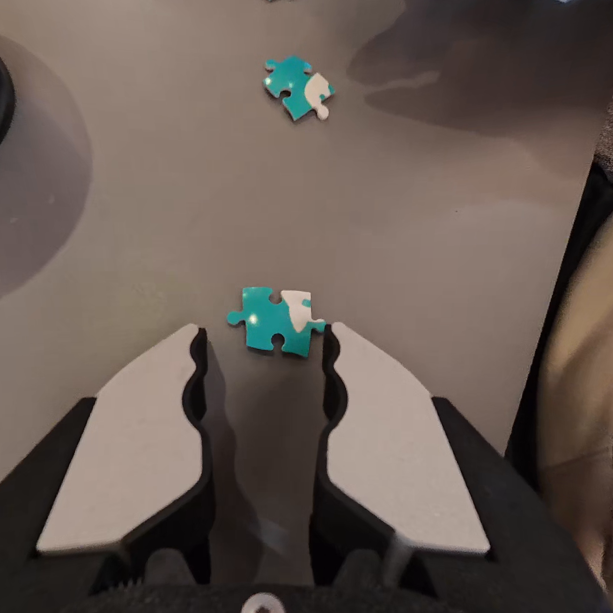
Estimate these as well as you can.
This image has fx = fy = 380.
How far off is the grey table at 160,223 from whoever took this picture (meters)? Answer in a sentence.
From the lens, the grey table at 160,223 is about 0.16 m away.
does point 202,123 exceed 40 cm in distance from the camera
No.
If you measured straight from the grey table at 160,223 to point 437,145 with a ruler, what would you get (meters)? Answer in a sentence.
The direct distance between the grey table at 160,223 and point 437,145 works out to 0.14 m.
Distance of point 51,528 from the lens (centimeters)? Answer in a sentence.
Relative to the camera, point 51,528 sits at a depth of 5 cm.
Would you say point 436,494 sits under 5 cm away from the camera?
No.
